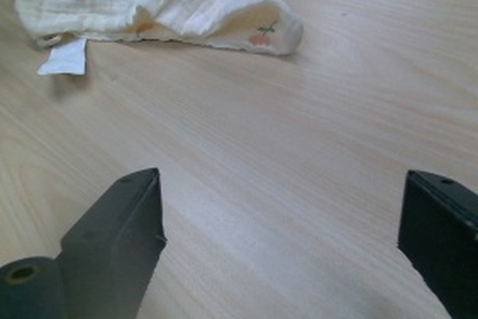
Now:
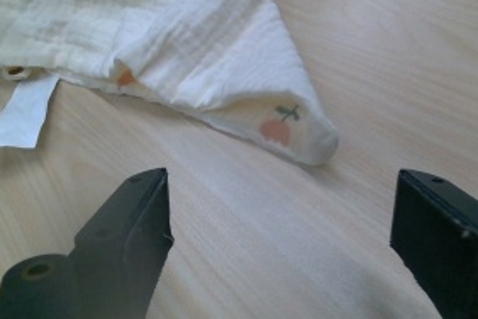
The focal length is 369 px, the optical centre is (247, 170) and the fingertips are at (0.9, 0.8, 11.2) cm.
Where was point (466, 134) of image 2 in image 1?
[419, 148]
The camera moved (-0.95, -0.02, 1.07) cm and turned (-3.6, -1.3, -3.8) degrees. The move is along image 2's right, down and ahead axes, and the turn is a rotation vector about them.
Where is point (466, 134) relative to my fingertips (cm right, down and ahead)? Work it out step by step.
Match in image 1: (419, 148)
Lens distortion: small
Without the rotation = (419, 148) rotated by (3.6, 1.3, 3.8) degrees = (432, 136)
Disparity in x = 432 - 466 = -34 px
Pixels from centre = 432 - 247 = 185 px
Depth = (focal length × move right - pixels from centre × move ahead) / disparity = (369 × (-0.95) - 185 × 1.07) / (-34) = (-350.55 - 197.95) / (-34) = -548.5 / (-34) = 16.1 cm
Right of the camera = (x - centre x) × depth / focal length = (466 - 247) × 16.1 / 369 = 9.6 cm
Down from the camera = (y - centre y) × depth / focal length = (134 - 170) × 16.1 / 369 = -1.6 cm
From the fingertips = (right, down, depth) - fingertips = (9.6, -1.6, 16.1) - (0.9, 0.8, 11.2) = (8.7, -2.4, 4.9) cm
Between the fingers? no
